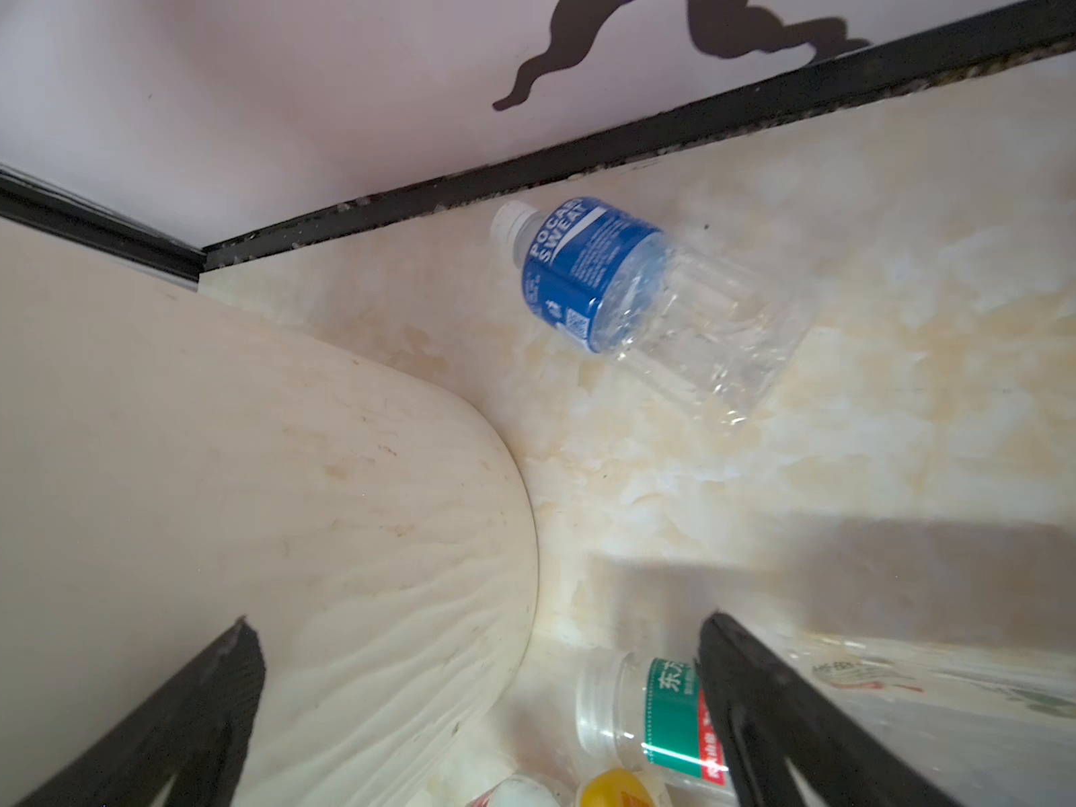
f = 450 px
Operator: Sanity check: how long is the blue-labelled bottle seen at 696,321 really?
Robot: 162 millimetres
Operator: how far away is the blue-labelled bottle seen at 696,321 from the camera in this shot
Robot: 237 millimetres
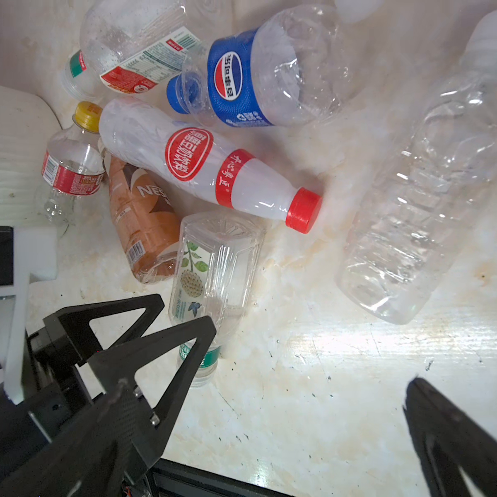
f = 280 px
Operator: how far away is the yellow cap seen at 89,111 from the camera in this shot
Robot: 302 millimetres
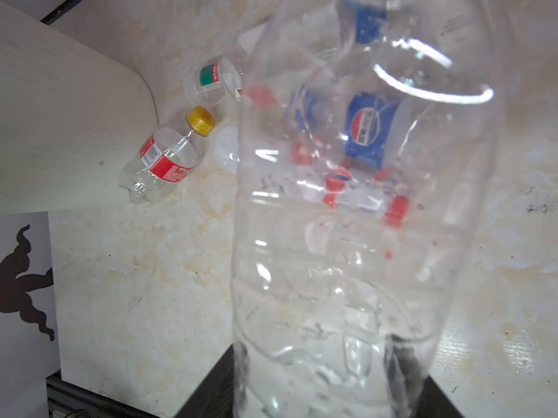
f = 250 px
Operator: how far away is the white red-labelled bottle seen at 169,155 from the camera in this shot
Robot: 309 millimetres
